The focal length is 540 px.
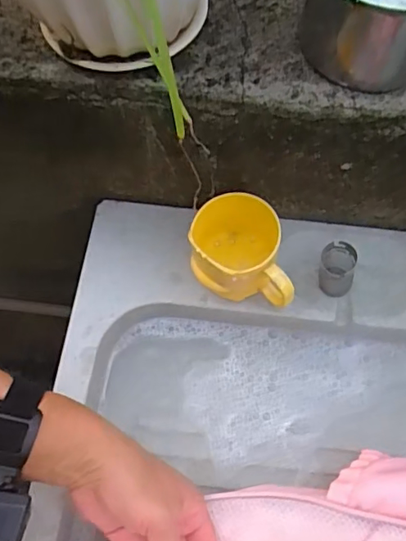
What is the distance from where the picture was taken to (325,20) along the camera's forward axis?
363 mm

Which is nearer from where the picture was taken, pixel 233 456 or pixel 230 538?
pixel 230 538

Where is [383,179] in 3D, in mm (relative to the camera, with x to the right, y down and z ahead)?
(148, -74, 435)

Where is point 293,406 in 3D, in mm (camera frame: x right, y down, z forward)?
(82, 123, 483)

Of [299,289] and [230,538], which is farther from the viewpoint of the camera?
[299,289]

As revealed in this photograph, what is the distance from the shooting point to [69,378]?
0.462 metres

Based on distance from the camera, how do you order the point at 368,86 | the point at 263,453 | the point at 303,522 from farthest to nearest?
1. the point at 263,453
2. the point at 303,522
3. the point at 368,86

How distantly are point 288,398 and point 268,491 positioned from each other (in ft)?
0.292

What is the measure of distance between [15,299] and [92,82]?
1.526 feet

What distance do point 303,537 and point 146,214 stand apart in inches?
12.21

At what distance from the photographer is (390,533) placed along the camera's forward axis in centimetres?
39.6

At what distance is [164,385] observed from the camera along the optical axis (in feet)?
1.622

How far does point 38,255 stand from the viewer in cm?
67.8

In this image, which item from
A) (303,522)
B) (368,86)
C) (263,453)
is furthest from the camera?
(263,453)

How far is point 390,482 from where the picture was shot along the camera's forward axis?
0.408 m

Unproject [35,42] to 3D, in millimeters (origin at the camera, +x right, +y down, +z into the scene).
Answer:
(-119, -163, 402)

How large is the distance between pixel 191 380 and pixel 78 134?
23.3 centimetres

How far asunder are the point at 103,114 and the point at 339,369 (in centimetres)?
29.9

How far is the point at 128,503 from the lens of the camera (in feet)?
1.175

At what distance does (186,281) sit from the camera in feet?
1.604

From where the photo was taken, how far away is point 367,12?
32.0 cm

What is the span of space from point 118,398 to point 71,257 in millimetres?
246
